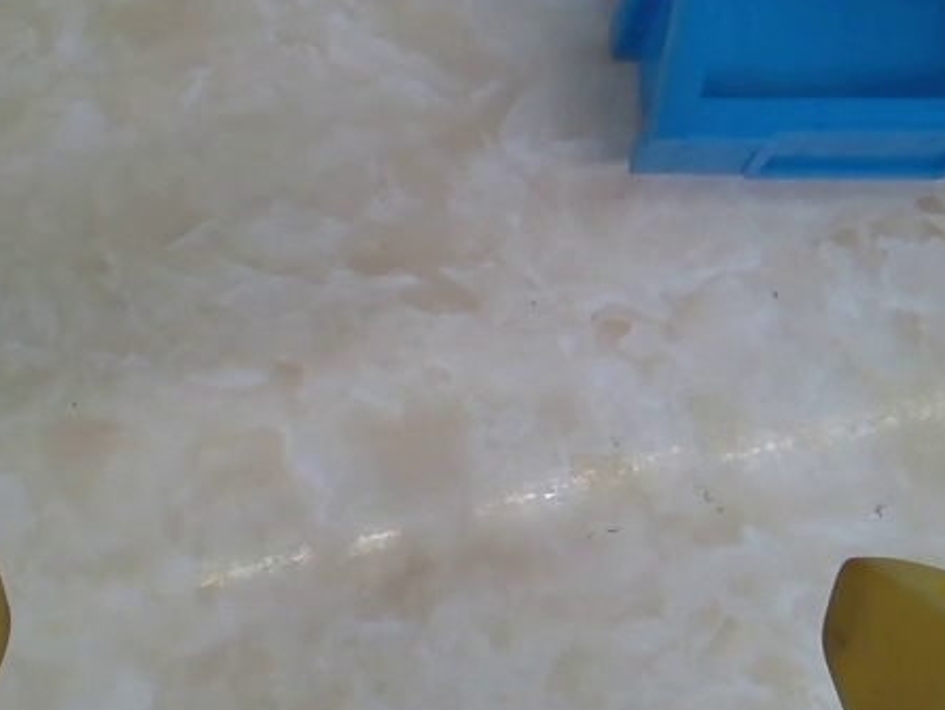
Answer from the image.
Input: Measure the sideways offset of the bin at (x=846, y=9) from the jaws.
Output: right 17.6 centimetres
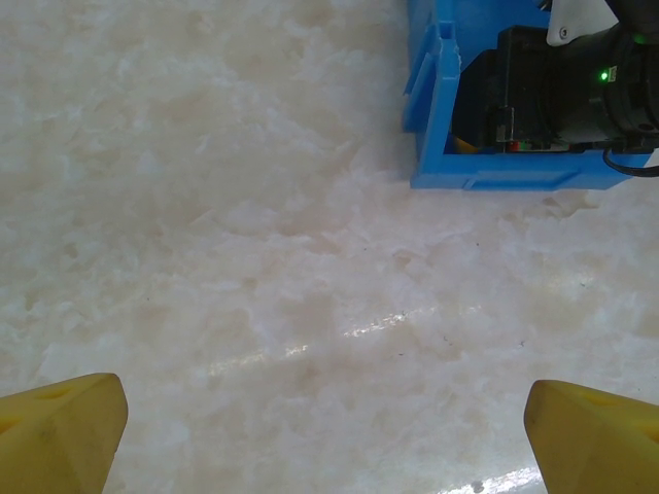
Input: Measure the sideways offset of the bin at (x=494, y=180) from the jaws.
Output: right 12.4 centimetres
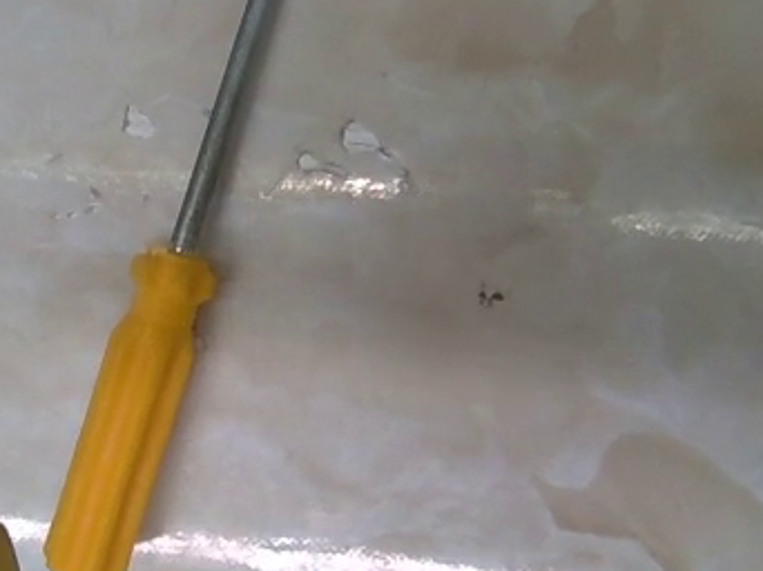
Input: Measure the sideways offset of the screwdriver at (x=134, y=404) from the jaws.
Output: left 5.8 centimetres
